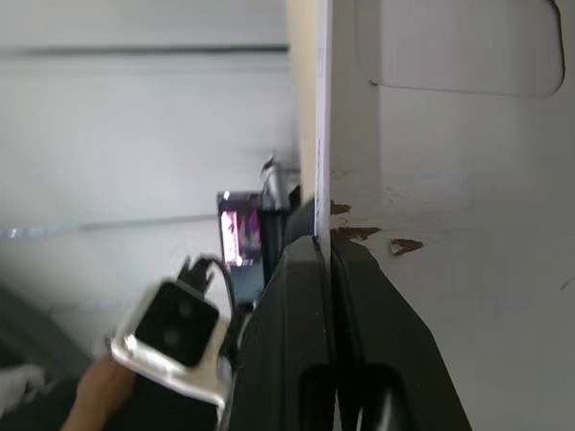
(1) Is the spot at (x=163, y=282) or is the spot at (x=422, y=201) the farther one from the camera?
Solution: spot at (x=163, y=282)
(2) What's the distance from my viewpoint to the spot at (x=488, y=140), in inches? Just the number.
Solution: 5.0
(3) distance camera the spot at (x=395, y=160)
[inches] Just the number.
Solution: 4.8
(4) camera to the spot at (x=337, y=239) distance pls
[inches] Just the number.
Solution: 3.4
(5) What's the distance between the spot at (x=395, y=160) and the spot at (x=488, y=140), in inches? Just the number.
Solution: 1.4
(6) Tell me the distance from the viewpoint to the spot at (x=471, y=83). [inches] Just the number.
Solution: 5.1
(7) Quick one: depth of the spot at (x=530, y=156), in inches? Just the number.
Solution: 5.1
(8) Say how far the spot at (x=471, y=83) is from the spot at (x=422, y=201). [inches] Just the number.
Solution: 1.8
